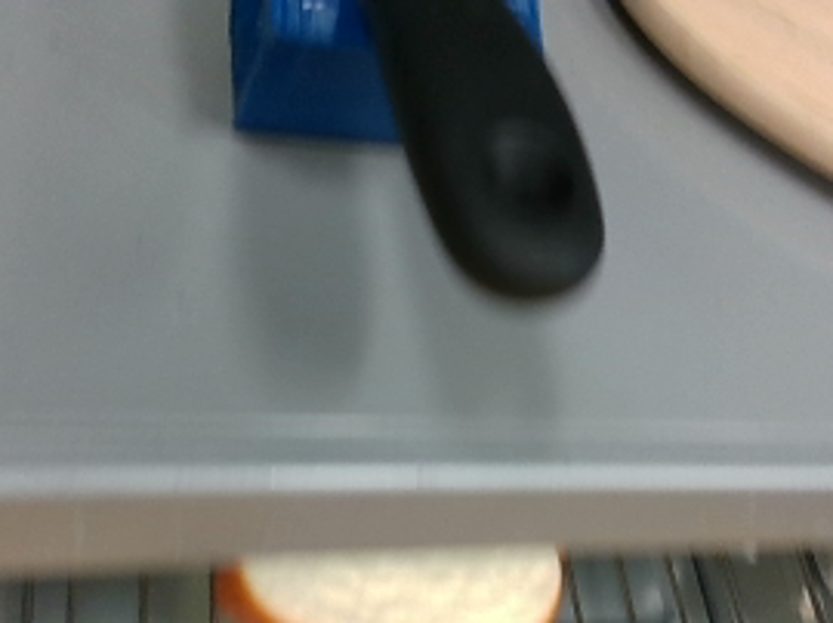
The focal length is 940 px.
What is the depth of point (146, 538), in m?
0.161
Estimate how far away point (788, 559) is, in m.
0.330
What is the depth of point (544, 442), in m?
0.176
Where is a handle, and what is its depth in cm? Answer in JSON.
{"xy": [498, 161], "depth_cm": 11.7}
